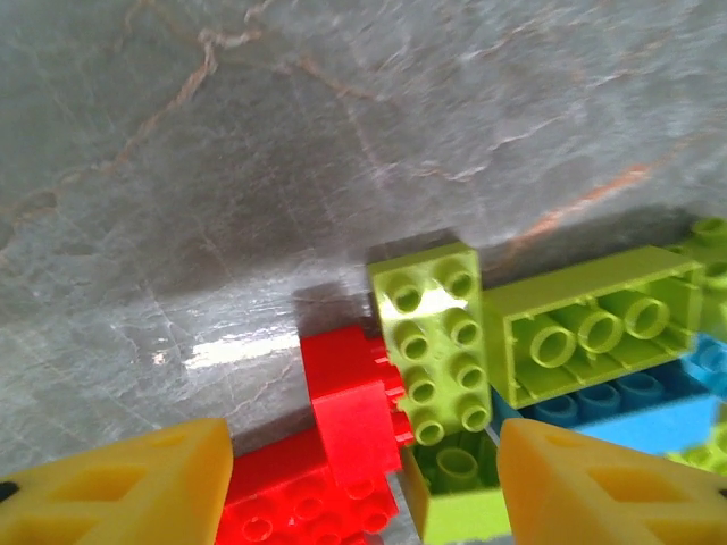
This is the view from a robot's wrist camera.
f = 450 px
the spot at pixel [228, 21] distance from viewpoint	10.6cm.
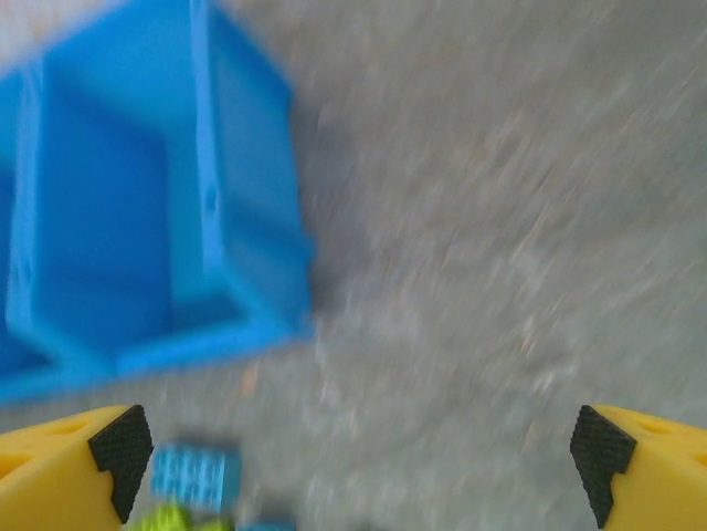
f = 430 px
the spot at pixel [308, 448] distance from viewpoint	28.9cm.
